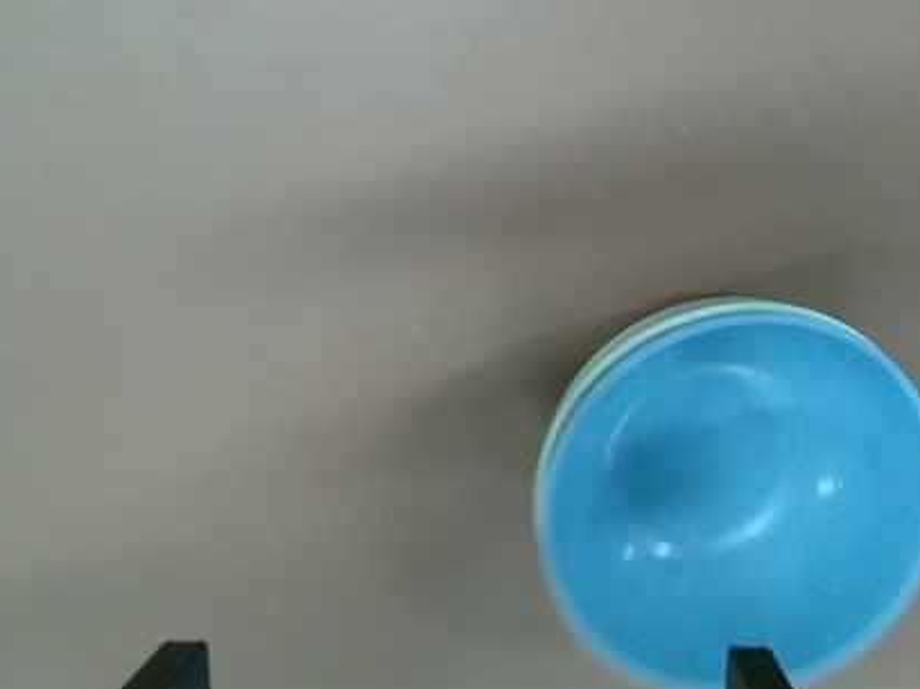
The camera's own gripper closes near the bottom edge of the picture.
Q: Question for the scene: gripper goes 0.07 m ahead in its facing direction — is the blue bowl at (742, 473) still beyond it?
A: Yep.
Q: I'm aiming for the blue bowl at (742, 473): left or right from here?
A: Right.
